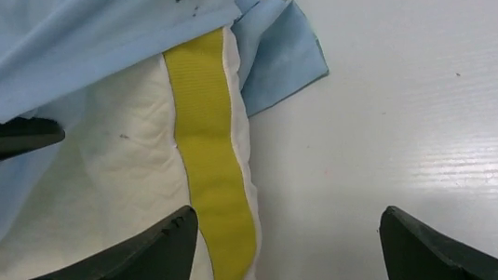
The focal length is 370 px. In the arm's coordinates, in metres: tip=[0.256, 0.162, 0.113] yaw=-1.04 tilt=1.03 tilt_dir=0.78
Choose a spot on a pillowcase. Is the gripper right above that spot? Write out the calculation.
Pillowcase: at (84, 7)
Where the gripper would land: (355, 210)
Error right in the image ≈ -0.072 m
Error up in the image ≈ 0.085 m
Image right, in the arm's axes = (cos(yaw), sin(yaw)) = (cos(-1.04), sin(-1.04)) = (0.506, -0.862)
Image up, in the arm's axes = (-sin(yaw), cos(yaw)) = (0.862, 0.506)
Move = error right × image right + error up × image up = -0.072 × (0.506, -0.862) + 0.085 × (0.862, 0.506) = (0.037, 0.105) m
Goal = tip + move = (0.256, 0.162) + (0.037, 0.105) = (0.293, 0.267) m
Distance to move = √(0.037² + 0.105²) = 0.111 m
Lined up (within 0.02 m)? 0.111 ≥ 0.02, so no
